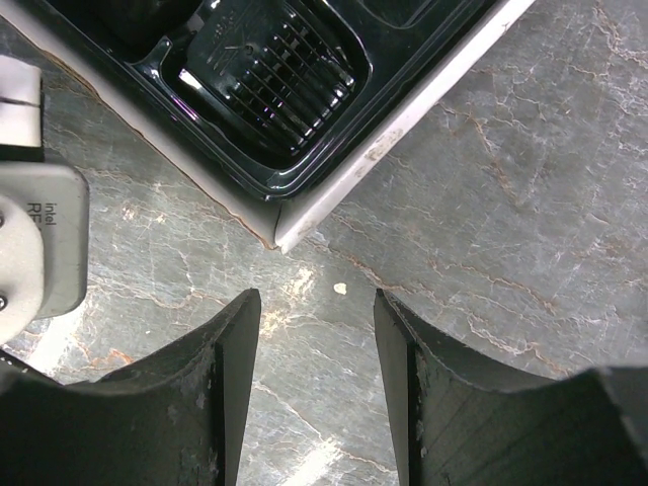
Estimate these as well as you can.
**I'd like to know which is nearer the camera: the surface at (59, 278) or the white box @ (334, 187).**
the surface at (59, 278)

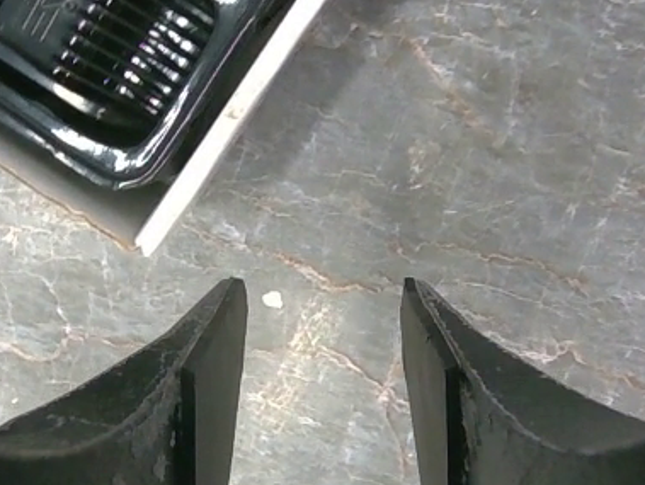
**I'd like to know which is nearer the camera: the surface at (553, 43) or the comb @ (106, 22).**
the comb @ (106, 22)

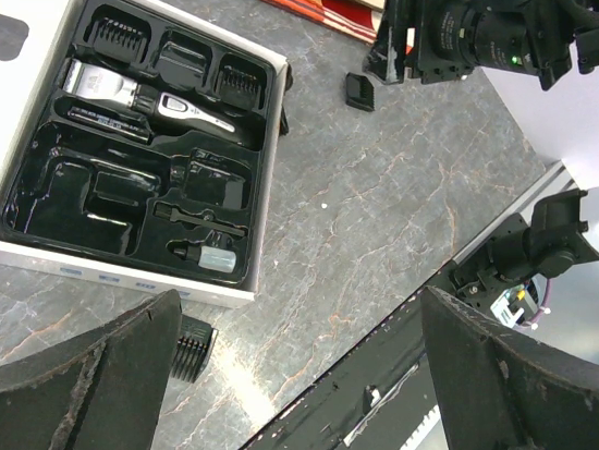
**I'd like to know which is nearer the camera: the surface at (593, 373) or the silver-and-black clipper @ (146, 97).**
the surface at (593, 373)

